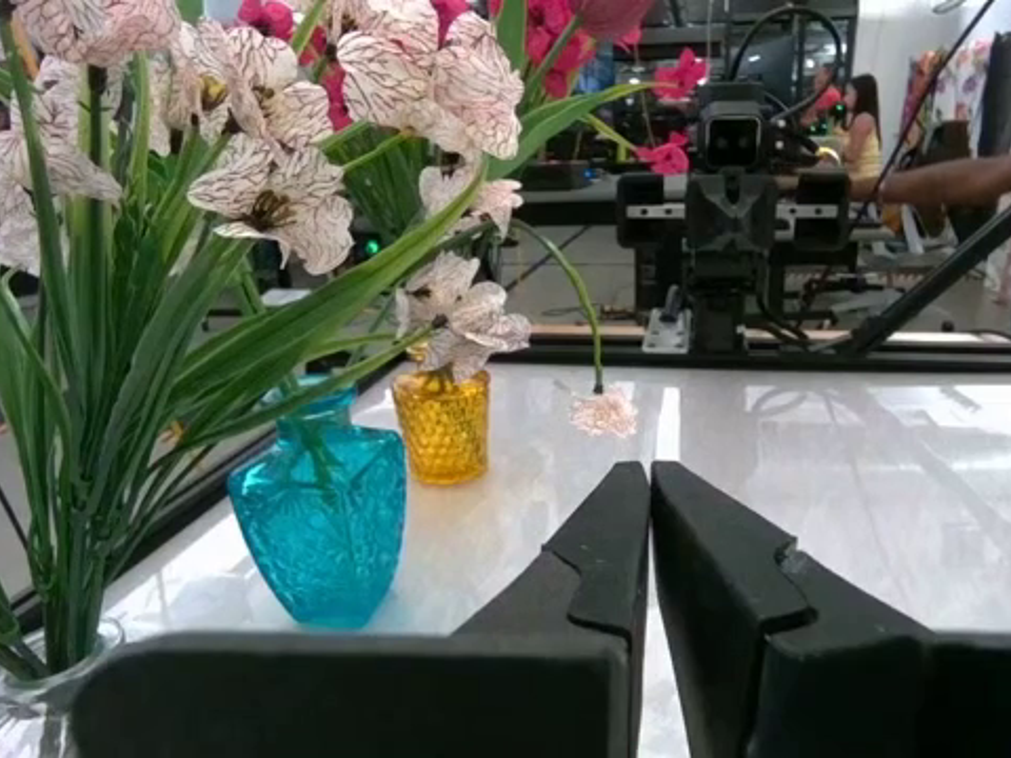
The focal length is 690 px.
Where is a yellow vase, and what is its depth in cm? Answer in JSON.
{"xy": [441, 407], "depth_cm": 50.7}
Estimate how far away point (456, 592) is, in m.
0.39
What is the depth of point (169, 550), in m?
0.43
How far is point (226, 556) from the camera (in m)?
0.42
